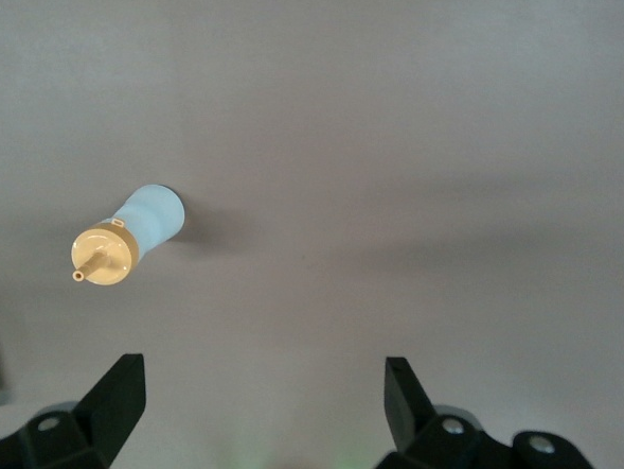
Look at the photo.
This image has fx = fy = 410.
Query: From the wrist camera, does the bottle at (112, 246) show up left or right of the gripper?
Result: left
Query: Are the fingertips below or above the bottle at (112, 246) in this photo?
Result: below
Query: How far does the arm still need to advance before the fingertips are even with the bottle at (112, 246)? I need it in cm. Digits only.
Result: 19.8
